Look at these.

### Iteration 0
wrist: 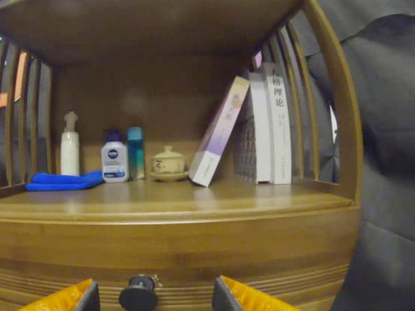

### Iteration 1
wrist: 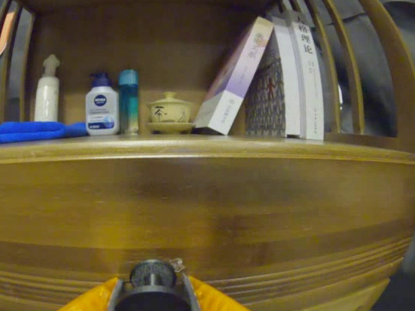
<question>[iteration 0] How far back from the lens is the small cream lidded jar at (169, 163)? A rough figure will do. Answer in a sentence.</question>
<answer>It's 20 in away.</answer>
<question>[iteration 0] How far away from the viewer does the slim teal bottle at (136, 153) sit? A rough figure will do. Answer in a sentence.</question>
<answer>The depth is 21 in.</answer>
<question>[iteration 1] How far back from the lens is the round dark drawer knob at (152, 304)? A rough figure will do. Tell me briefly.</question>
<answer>About 3 in from the camera.</answer>
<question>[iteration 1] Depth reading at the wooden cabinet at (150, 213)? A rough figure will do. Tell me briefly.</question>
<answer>Depth: 5 in.</answer>
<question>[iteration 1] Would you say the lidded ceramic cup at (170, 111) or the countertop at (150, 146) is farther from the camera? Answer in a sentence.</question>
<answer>It would be the lidded ceramic cup.</answer>
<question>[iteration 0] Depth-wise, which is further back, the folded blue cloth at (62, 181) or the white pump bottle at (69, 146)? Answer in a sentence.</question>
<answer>The white pump bottle is the more distant one.</answer>
